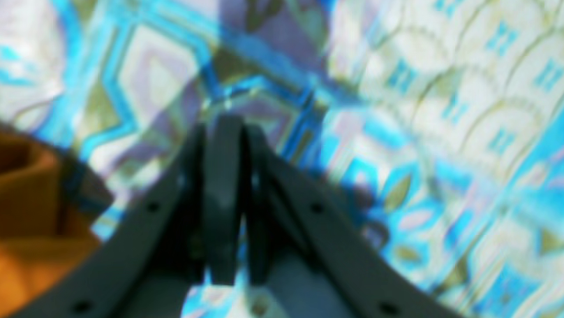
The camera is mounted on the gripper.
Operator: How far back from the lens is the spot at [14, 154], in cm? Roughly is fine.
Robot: I'd say 12 cm.
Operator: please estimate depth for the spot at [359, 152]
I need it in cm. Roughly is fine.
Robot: That's 16 cm.
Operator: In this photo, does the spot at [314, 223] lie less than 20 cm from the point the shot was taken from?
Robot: Yes.
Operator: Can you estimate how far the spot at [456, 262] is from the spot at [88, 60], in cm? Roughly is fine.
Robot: Around 18 cm, point to point.
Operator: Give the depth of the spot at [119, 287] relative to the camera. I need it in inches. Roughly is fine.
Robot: The camera is 2 in from the spot at [119, 287].
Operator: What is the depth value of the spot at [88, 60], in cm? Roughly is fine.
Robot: The spot at [88, 60] sits about 12 cm away.
